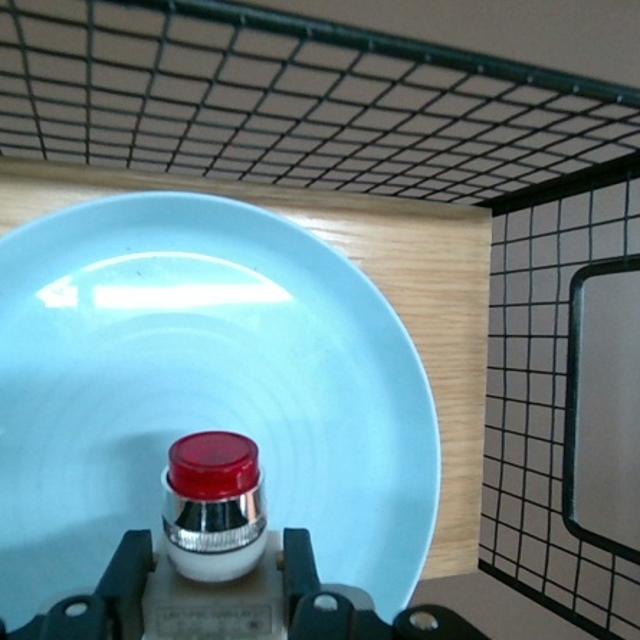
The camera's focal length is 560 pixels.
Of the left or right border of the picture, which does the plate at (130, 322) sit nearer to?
left
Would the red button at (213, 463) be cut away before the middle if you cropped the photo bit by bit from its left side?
yes
